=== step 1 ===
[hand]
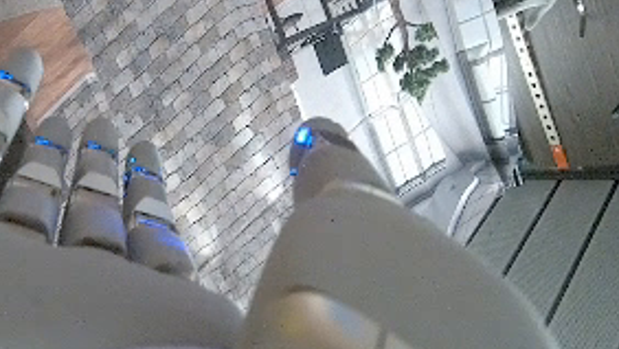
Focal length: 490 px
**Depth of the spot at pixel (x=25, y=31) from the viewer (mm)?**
approx. 437 millimetres

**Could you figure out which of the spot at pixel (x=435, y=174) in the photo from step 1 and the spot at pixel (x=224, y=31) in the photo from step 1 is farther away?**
the spot at pixel (x=435, y=174) in the photo from step 1

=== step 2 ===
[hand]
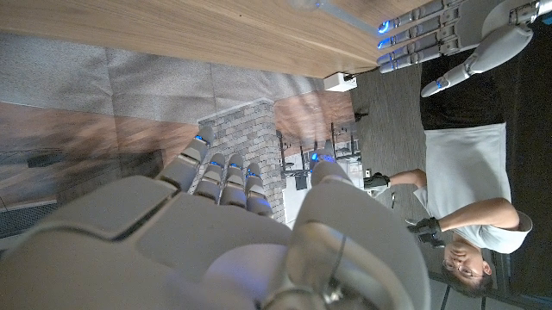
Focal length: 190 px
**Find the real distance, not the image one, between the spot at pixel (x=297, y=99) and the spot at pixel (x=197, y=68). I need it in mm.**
approx. 387 millimetres

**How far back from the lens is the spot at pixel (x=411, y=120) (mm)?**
approx. 1765 millimetres

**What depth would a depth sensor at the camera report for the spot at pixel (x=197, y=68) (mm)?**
approx. 497 millimetres

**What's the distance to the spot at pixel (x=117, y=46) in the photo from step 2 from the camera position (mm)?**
approx. 367 millimetres

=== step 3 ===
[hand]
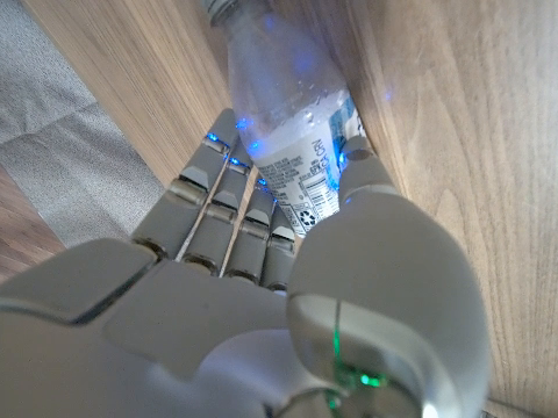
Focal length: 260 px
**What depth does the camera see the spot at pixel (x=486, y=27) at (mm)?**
approx. 108 millimetres

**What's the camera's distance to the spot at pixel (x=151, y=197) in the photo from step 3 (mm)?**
approx. 407 millimetres

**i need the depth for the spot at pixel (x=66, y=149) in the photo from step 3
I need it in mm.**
approx. 337 millimetres

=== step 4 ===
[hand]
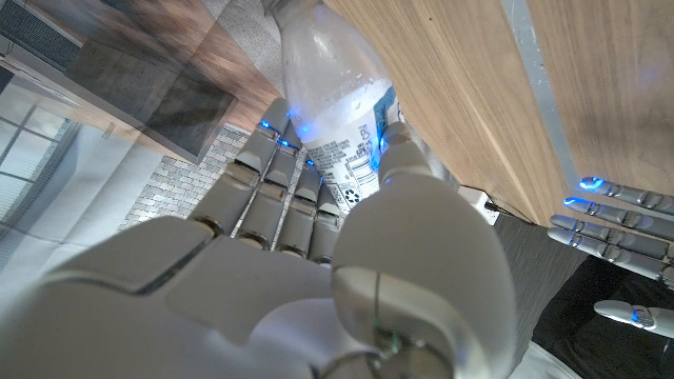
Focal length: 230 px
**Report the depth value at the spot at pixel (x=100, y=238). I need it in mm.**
approx. 345 millimetres

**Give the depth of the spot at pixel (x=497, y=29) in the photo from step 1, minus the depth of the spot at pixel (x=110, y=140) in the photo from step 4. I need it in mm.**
810 millimetres

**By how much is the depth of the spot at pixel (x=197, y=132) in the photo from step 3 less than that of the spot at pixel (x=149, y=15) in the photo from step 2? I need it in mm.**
43 millimetres

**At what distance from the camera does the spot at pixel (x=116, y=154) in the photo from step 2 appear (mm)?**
approx. 386 millimetres

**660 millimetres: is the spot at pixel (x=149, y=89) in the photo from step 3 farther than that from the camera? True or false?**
false

